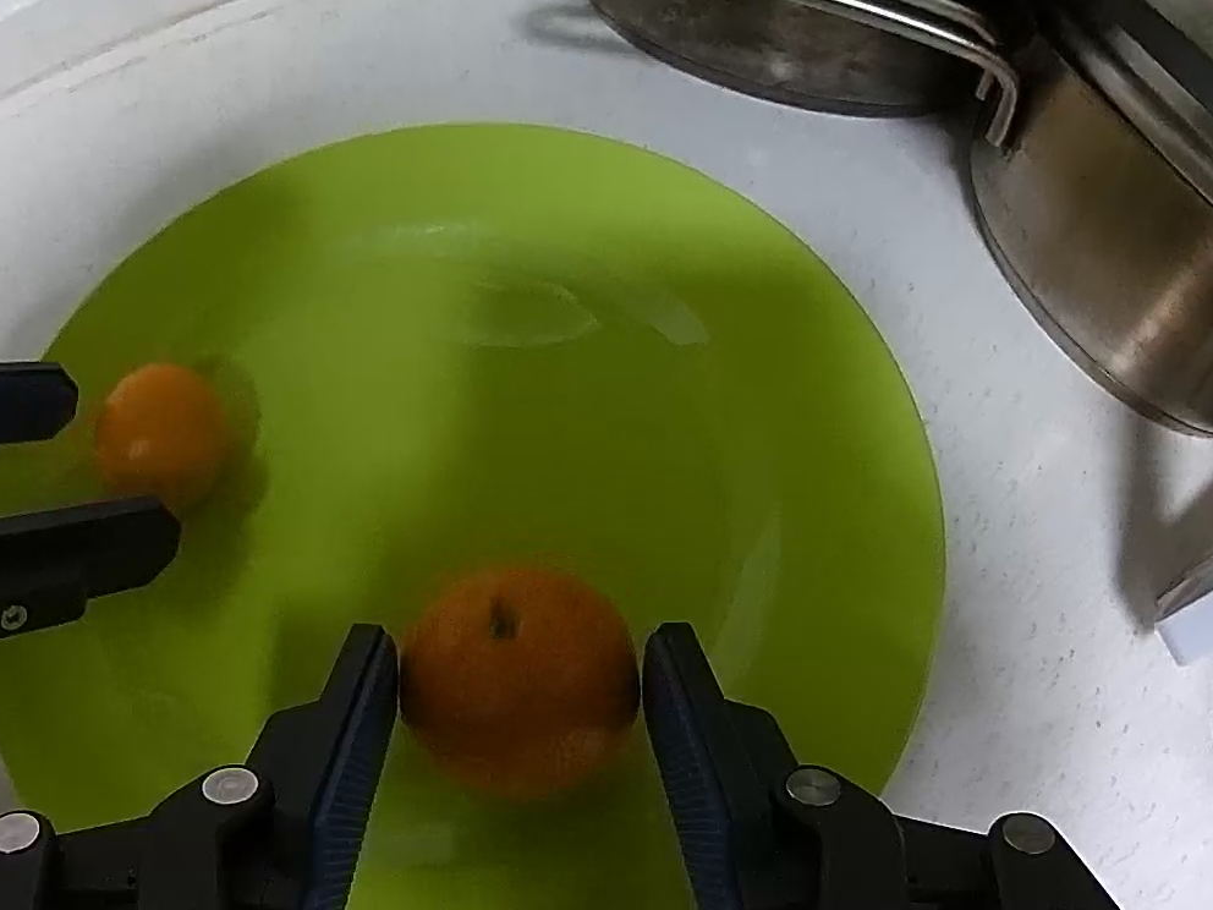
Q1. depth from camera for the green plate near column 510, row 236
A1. 7.8 in or so.

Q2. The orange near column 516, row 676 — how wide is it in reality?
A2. roughly 1.4 in

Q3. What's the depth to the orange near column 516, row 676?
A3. Around 3.9 in.

